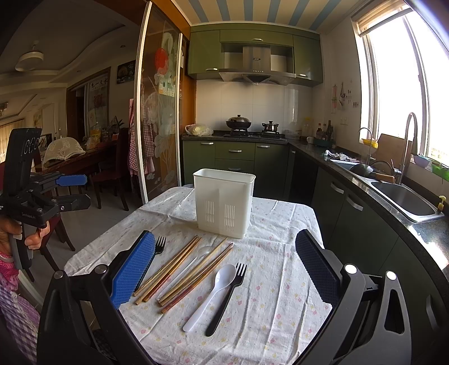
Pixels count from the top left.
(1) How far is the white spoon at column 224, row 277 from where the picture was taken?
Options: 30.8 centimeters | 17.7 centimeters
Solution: 30.8 centimeters
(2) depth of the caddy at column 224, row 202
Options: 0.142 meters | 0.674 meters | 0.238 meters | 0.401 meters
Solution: 0.401 meters
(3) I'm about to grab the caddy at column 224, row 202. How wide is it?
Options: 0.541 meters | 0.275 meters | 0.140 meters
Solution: 0.140 meters
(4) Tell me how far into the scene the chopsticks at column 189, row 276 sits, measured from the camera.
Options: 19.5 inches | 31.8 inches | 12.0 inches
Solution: 12.0 inches
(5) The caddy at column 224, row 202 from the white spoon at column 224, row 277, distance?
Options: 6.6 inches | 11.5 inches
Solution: 6.6 inches
